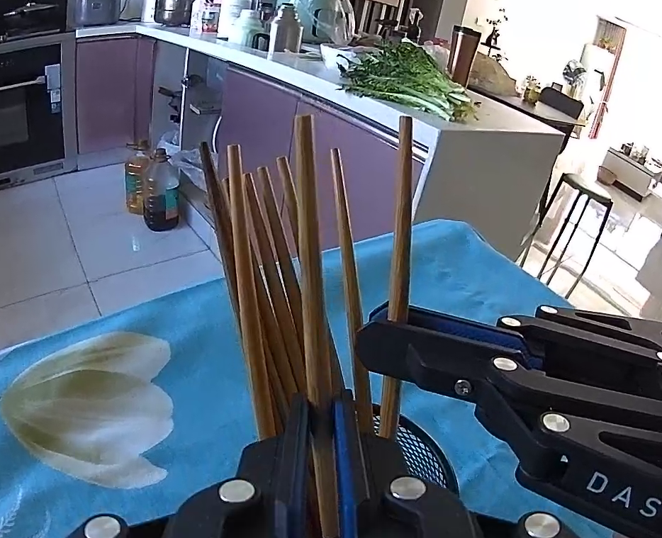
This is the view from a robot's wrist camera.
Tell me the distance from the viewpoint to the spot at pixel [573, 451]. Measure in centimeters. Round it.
8 cm.

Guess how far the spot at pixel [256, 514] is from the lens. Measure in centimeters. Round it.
7 cm.

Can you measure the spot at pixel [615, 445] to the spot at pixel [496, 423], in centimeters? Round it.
3 cm.

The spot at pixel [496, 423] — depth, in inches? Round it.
4 in.

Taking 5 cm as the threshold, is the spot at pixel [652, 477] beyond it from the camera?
Yes.

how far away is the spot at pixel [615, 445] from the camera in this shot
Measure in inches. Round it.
3 in.

